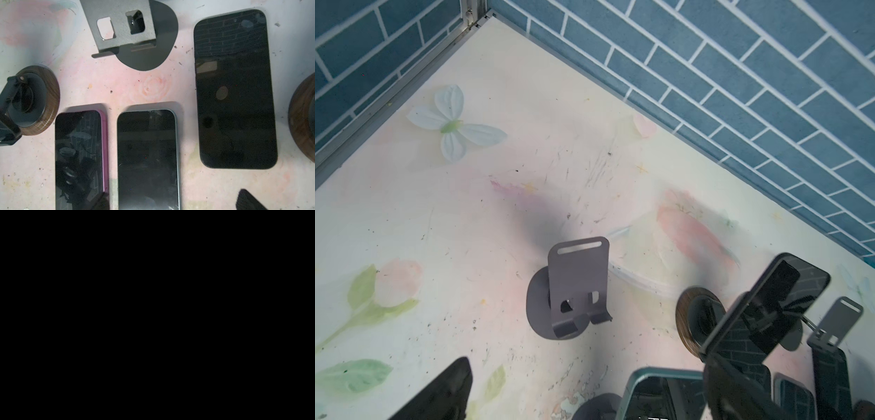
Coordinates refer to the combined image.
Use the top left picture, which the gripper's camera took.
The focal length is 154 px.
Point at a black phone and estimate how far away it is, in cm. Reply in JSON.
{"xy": [234, 90], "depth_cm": 15.6}
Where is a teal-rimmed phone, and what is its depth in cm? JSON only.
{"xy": [148, 169], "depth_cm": 16.9}
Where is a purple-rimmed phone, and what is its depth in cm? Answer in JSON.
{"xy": [79, 169], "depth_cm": 18.7}
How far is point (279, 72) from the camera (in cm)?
15.5
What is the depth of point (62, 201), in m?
0.190
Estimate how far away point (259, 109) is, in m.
0.149
